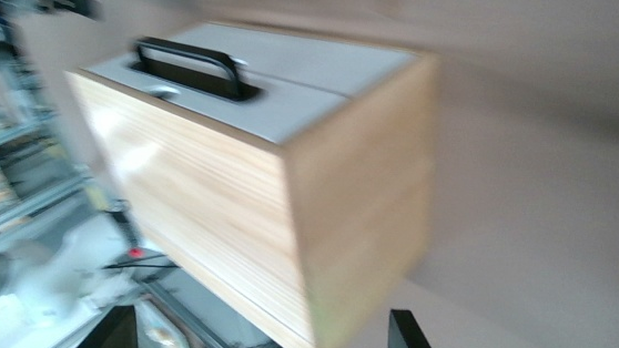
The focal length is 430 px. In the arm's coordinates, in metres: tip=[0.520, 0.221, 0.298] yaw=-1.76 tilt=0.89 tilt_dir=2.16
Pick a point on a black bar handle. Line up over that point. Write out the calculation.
Black bar handle: pixel (221, 60)
Going straight down, the gripper lands at: (512, 67)
Gap right in the picture: about -0.186 m
Gap up in the picture: about -0.008 m
Picture right, in the arm's axes = (cos(yaw), sin(yaw)) = (cos(-1.76), sin(-1.76)) = (-0.188, -0.982)
Picture up, in the arm's axes = (-sin(yaw), cos(yaw)) = (0.982, -0.188)
Move = gap right * picture right + gap up * picture up = -0.186 * (-0.188, -0.982) + (-0.008) * (0.982, -0.188) = (0.027, 0.184) m
Target = tip + move = (0.520, 0.221) + (0.027, 0.184) = (0.547, 0.405) m
Length of the move = sqrt(0.027^2 + 0.184^2) = 0.186 m
Lined up already (within 0.02 m)? 0.186 >= 0.02, so no
